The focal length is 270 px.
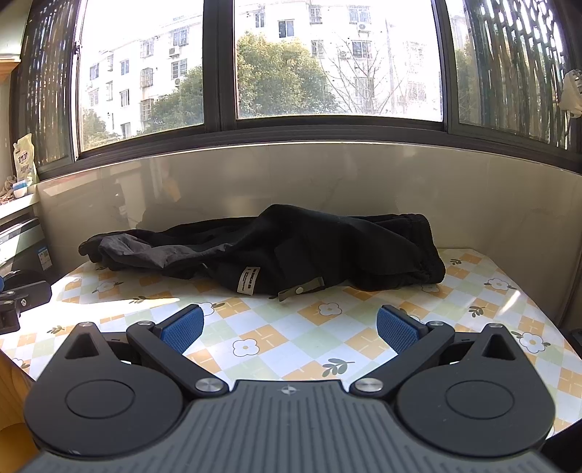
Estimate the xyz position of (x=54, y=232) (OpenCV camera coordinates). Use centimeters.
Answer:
(-107.3, -3.5, 90.3)

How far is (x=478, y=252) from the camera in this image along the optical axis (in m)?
0.626

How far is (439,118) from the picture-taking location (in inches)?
27.81

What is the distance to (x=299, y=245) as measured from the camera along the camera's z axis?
516mm

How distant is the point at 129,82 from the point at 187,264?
822 mm

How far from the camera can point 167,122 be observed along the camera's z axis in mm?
840

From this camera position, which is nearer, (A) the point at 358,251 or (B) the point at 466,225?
(A) the point at 358,251

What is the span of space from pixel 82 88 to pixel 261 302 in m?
1.237

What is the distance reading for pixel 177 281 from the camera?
0.571 meters

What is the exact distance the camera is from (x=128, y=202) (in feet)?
2.557

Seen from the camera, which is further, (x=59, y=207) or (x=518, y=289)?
(x=59, y=207)

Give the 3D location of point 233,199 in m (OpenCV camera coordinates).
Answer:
(-0.148, -0.112, 0.726)

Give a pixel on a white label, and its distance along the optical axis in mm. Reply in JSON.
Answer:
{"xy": [247, 280], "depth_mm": 518}

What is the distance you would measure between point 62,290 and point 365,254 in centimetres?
74.8

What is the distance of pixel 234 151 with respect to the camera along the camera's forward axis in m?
0.676

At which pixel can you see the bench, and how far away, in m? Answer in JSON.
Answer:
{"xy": [483, 291], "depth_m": 0.460}

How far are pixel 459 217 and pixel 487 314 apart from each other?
0.345 m

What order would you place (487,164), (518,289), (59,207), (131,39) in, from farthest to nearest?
(59,207) → (131,39) → (487,164) → (518,289)

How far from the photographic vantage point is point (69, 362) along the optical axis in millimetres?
51
